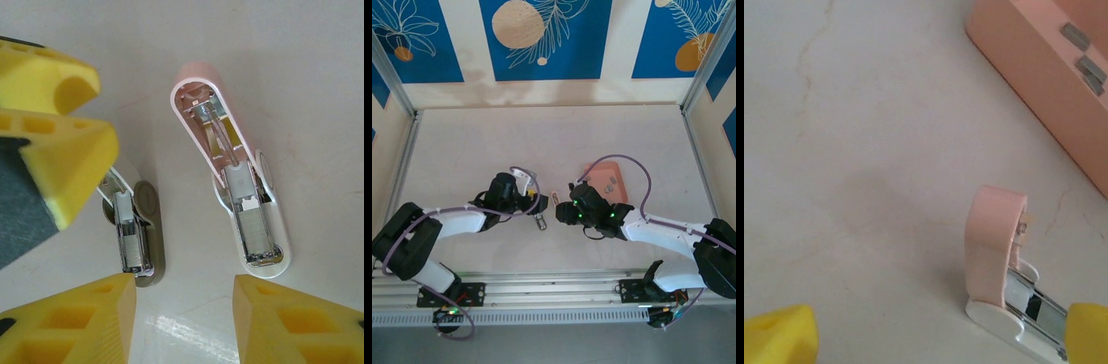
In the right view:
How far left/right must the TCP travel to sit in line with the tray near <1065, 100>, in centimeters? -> 7.4 centimeters right
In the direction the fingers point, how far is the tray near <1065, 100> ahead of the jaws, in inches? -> Around 5.9 inches
